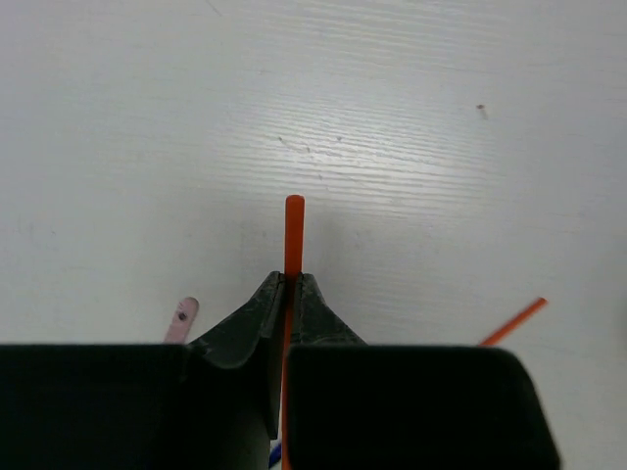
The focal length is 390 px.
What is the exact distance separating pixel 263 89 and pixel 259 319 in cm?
18.6

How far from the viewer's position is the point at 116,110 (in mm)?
248

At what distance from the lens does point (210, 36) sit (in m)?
0.241

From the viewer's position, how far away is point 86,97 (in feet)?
0.815

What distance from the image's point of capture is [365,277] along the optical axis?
0.824ft

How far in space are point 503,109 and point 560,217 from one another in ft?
0.255

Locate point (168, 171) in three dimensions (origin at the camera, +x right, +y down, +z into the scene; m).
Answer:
(-0.090, -0.044, 0.251)

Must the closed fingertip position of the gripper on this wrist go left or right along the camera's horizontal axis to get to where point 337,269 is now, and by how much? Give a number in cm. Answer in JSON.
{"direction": "right", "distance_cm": 2.6}

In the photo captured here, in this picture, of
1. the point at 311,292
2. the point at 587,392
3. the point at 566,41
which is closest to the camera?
the point at 311,292

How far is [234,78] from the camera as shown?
242 millimetres

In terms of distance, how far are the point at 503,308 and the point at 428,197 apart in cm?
8.8

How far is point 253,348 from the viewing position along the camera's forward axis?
0.077 metres

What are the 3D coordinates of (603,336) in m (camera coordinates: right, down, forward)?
(0.194, 0.064, 0.247)

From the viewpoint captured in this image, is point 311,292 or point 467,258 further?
point 467,258

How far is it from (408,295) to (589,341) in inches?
4.80

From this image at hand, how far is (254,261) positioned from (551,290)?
19.3 centimetres

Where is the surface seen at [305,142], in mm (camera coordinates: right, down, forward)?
(-1, -61, 244)

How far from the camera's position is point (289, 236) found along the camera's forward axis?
14.1 centimetres

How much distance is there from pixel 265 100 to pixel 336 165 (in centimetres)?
6.1

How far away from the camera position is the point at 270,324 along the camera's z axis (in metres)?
0.093

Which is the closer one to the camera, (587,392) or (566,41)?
(566,41)

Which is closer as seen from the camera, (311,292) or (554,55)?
(311,292)

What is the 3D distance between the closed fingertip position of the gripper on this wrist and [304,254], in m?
0.103

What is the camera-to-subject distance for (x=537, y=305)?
0.247m

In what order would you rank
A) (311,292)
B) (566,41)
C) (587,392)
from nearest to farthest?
1. (311,292)
2. (566,41)
3. (587,392)

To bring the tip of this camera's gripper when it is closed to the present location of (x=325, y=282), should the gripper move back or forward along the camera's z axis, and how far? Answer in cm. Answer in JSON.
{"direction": "forward", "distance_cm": 10.3}

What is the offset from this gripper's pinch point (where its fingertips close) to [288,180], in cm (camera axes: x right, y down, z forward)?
(-0.6, -5.4, 9.8)
